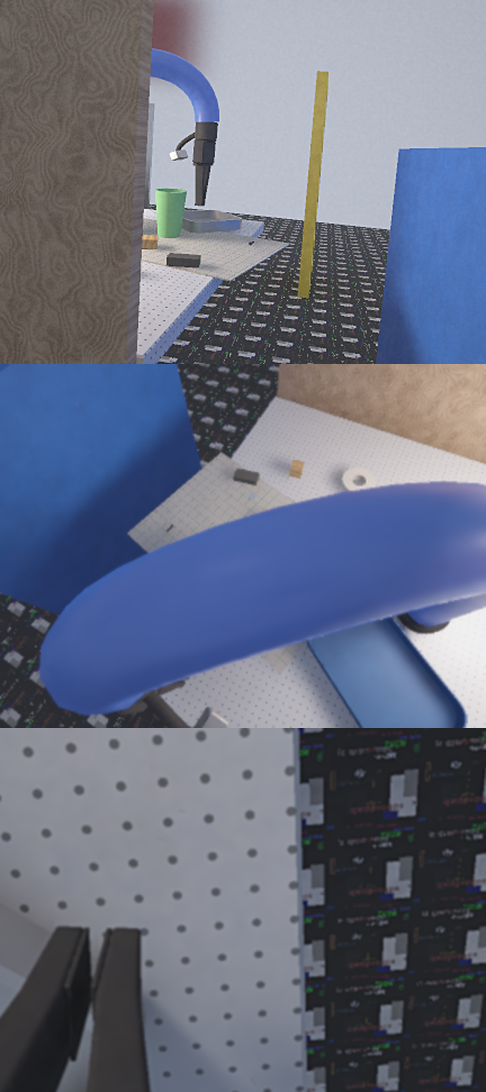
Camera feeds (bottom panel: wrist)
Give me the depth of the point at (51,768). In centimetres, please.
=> Approximately 15.3 centimetres.
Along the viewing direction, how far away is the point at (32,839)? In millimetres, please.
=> Maybe 162 millimetres.
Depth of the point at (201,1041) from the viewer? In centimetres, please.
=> The camera is 20.4 centimetres from the point at (201,1041).
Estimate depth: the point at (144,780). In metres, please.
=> 0.156 metres from the camera.
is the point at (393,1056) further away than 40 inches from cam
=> Yes
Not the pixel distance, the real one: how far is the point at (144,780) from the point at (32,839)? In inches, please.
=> Roughly 1.6 inches in a straight line.
